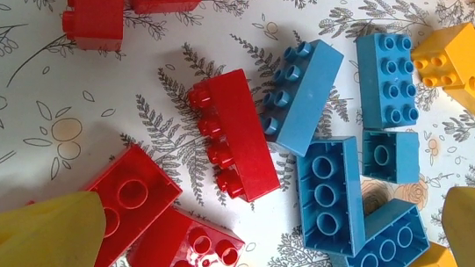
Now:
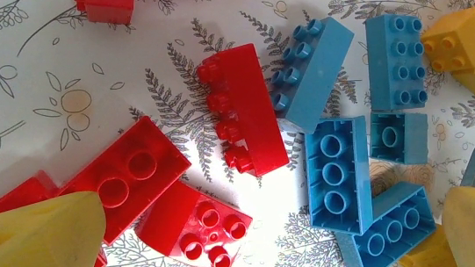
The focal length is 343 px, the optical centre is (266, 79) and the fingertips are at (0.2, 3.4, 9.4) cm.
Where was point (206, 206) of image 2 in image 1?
[198, 233]
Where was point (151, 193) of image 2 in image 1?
[142, 222]
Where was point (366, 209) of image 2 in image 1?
[358, 230]
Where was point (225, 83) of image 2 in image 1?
[216, 108]
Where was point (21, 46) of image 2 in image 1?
[11, 77]
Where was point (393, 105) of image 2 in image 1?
[384, 124]
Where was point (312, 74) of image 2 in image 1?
[302, 96]
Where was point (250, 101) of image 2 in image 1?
[241, 125]
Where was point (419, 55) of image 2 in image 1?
[409, 74]
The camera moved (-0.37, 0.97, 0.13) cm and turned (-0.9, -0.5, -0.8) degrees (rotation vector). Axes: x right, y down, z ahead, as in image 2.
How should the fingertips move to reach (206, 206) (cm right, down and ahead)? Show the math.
Same point in image 1: (198, 233)
Lens distortion: small
Corrected for the turn = (198, 233) rotated by (0.9, 0.5, 0.8) degrees = (199, 225)
Parallax in y = 225 - 206 = 19 px
Pixels from centre = 225 - 79 = 146 px
Depth = (focal length * move down - pixels from centre * move ahead) / parallax = (343 * 0.97 - 146 * 0.13) / 19 = (332.71 - 18.98) / 19 = 313.73 / 19 = 16.5 cm
Right of the camera = (x - centre x) * depth / focal length = (206 - 266) * 16.5 / 343 = -2.9 cm
Down from the camera = (y - centre y) * depth / focal length = (206 - 79) * 16.5 / 343 = 6.1 cm
Offset = (right, down, depth) - fingertips = (-2.9, 6.1, 16.5) - (0.2, 3.4, 9.4) = (-3.1, 2.7, 7.1) cm
If I closed now, would that point be between the fingertips? no
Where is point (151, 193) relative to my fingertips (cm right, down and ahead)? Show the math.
Same point in image 1: (142, 222)
Lens distortion: small
Corrected for the turn = (142, 222) rotated by (0.9, 0.5, 0.8) degrees = (144, 214)
Parallax in y = 214 - 193 = 21 px
Pixels from centre = 214 - 79 = 135 px
Depth = (focal length * move down - pixels from centre * move ahead) / parallax = (343 * 0.97 - 135 * 0.13) / 21 = (332.71 - 17.55) / 21 = 315.16 / 21 = 15.0 cm
Right of the camera = (x - centre x) * depth / focal length = (151 - 266) * 15.0 / 343 = -5.0 cm
Down from the camera = (y - centre y) * depth / focal length = (193 - 79) * 15.0 / 343 = 5.0 cm
Offset = (right, down, depth) - fingertips = (-5.0, 5.0, 15.0) - (0.2, 3.4, 9.4) = (-5.2, 1.6, 5.6) cm
If I closed now, would that point be between the fingertips? no
